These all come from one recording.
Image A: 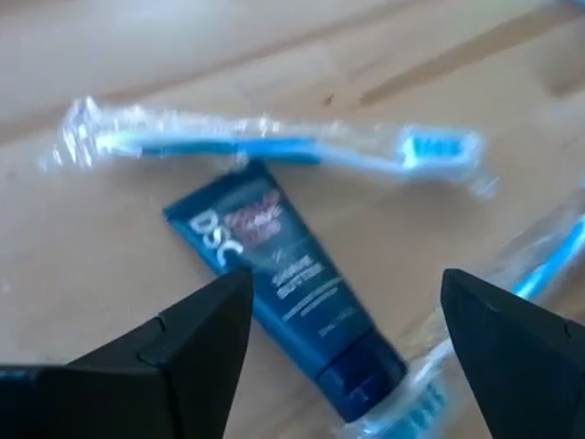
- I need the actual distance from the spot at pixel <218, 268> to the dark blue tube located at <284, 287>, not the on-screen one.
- 1.0 inches.
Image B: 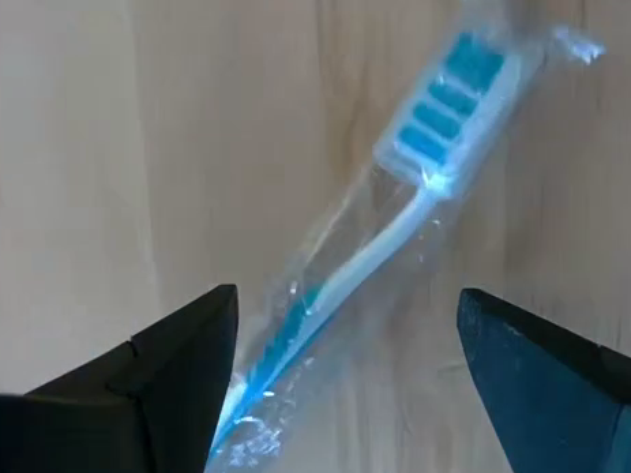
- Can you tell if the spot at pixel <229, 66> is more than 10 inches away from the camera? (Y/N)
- N.
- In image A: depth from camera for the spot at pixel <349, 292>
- 5.9 inches.
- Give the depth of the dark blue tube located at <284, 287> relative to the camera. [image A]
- 5.7 inches.
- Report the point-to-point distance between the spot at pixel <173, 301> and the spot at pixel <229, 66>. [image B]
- 2.5 inches.
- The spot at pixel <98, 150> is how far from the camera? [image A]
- 6.5 inches.
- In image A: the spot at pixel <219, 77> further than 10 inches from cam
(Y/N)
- N.
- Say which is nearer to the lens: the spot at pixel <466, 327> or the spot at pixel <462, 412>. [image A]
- The spot at pixel <466, 327>.
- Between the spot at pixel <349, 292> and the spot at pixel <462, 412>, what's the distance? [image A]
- 2.7 inches.
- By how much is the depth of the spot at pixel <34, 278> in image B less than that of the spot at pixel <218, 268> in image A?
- 1.1 inches.
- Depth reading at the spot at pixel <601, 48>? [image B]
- 3.9 inches.
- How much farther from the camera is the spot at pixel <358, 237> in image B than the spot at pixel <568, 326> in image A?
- 1.7 inches.
